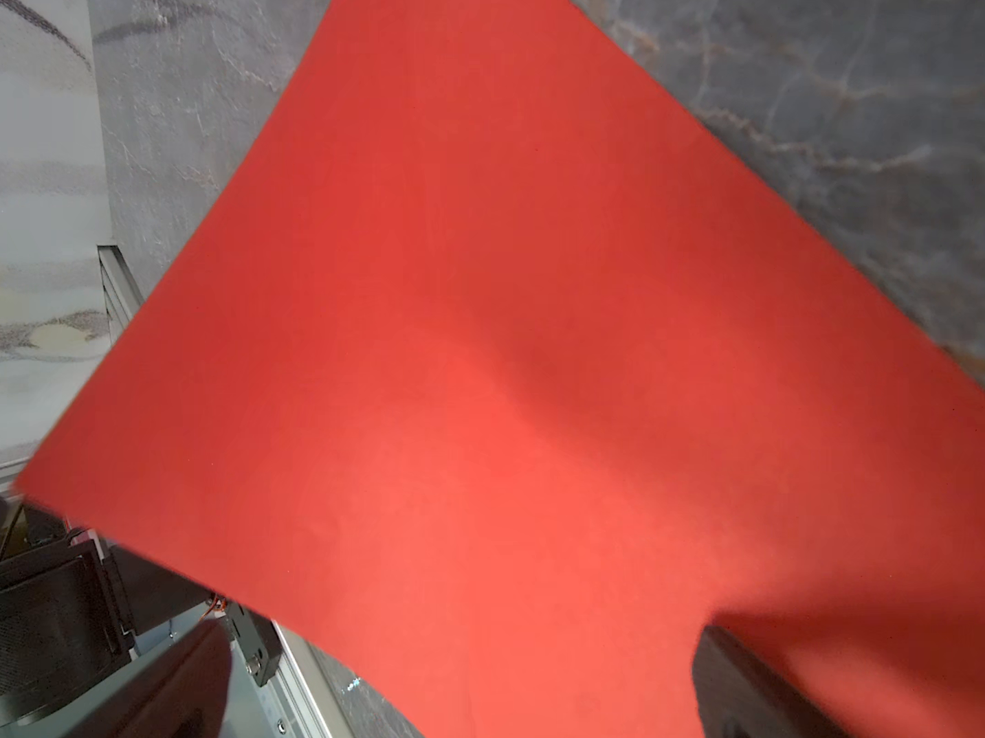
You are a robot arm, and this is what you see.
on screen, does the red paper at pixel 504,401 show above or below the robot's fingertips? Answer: above
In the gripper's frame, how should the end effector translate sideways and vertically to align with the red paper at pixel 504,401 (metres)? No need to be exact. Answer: 0.01 m to the right, then 0.03 m up
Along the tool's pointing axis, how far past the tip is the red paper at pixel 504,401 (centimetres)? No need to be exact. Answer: 4 cm
